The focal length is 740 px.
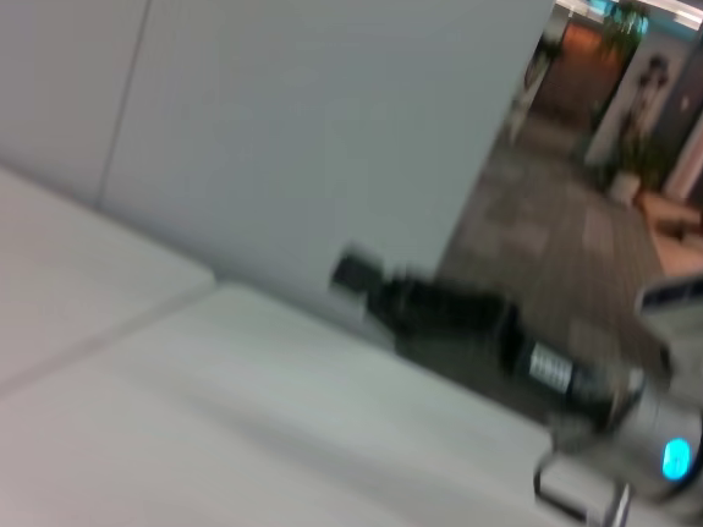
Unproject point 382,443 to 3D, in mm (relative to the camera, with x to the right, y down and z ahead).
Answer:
(23, 138, 574)

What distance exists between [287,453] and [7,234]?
13.80 inches

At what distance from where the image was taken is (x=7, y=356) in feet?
1.69

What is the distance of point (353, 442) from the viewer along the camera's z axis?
563 mm

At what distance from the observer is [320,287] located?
0.79 m

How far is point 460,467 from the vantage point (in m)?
0.58

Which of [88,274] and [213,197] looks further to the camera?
[213,197]

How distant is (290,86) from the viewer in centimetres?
74.3

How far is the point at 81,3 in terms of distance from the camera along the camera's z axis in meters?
0.79

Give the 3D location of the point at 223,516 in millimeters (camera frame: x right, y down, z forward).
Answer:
(-76, 151, 445)

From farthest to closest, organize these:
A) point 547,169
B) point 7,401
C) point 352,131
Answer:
point 547,169
point 352,131
point 7,401

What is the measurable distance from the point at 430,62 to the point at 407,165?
9.8 centimetres

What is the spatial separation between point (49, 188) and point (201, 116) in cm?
21.3

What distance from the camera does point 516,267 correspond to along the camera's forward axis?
3051 millimetres

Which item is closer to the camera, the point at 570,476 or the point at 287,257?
the point at 570,476

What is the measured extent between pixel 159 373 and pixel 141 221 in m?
0.32

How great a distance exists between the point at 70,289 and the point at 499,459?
0.38 meters

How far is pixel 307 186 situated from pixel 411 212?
11.2cm

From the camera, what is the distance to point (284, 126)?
756mm

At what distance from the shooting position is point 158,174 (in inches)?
32.09

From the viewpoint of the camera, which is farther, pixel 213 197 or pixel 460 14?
pixel 213 197

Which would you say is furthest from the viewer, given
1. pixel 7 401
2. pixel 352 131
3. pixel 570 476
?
pixel 352 131

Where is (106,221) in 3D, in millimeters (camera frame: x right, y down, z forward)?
(-258, -44, 784)
